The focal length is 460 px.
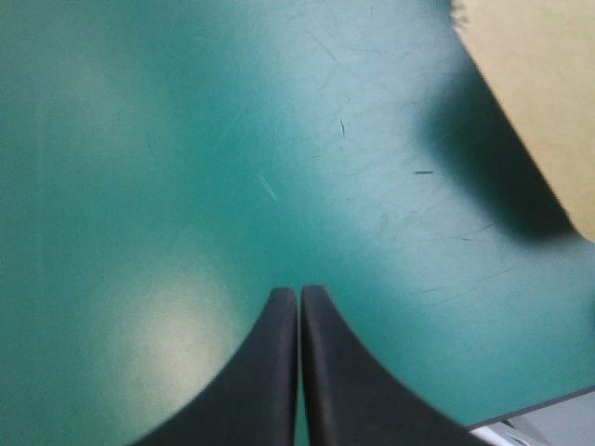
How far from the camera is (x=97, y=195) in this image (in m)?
0.275

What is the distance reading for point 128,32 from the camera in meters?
0.284

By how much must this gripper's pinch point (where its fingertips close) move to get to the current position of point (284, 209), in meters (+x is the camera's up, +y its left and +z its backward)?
(0.026, 0.007, -0.138)

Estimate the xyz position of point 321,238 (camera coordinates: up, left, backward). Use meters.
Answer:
(-0.021, -0.015, -0.253)

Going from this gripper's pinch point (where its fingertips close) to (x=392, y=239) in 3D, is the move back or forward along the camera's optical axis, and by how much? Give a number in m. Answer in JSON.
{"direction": "forward", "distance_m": 0.128}

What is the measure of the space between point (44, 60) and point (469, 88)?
25.5 centimetres

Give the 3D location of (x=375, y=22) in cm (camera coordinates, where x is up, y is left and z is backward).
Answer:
(10.1, -4.6, -26.3)

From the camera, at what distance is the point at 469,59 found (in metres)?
0.254

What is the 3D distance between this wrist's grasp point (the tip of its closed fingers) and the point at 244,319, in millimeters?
141

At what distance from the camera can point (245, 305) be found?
0.836ft

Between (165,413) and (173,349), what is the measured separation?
34 millimetres

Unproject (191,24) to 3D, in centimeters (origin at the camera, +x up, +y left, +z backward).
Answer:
(10.6, 6.1, -27.9)

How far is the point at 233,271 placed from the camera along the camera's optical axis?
258mm

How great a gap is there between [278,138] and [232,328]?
109mm

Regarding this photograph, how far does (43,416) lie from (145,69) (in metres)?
0.210

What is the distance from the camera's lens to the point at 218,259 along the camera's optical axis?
0.260 m

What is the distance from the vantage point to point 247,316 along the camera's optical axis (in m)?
0.254

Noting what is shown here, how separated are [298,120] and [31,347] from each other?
0.669 feet

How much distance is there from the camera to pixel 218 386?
7.4 centimetres

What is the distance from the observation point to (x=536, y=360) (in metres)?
0.231

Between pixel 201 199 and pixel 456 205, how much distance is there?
5.56 inches

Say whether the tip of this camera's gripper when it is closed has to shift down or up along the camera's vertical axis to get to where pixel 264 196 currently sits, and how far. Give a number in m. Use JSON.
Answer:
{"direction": "up", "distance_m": 0.034}
